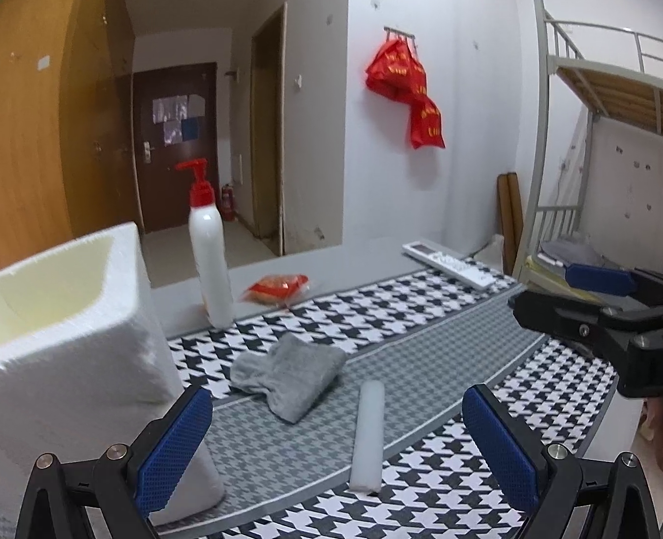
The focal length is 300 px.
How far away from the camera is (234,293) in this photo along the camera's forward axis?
43.0 centimetres

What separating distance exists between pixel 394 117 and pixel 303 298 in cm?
130.8

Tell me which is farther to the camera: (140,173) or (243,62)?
(140,173)

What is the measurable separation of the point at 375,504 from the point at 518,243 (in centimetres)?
246.6

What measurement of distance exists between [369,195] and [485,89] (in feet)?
3.941

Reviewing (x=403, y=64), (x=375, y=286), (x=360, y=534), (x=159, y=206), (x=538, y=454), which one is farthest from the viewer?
(x=159, y=206)

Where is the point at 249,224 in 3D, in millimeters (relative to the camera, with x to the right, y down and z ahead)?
(-877, -495, 3138)

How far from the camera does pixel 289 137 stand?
184.3cm

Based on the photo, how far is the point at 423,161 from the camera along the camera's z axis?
5.126 feet

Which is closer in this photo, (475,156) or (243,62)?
(475,156)

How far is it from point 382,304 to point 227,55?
391.4 cm

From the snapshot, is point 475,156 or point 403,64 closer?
point 403,64

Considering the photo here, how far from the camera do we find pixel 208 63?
2.828 meters

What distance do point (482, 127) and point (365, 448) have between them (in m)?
2.099

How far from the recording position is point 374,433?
0.689 feet

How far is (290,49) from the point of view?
5.240 ft

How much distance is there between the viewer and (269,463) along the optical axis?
19.3 centimetres

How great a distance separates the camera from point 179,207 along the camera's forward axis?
3.373 m

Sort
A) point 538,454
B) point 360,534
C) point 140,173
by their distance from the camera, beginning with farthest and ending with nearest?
point 140,173 → point 360,534 → point 538,454

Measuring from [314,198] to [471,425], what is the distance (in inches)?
66.07

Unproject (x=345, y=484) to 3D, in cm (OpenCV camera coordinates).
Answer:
(0.9, 15.3, 17.8)

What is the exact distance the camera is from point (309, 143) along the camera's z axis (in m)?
1.631

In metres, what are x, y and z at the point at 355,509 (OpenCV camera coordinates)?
(0.016, 0.162, 0.158)
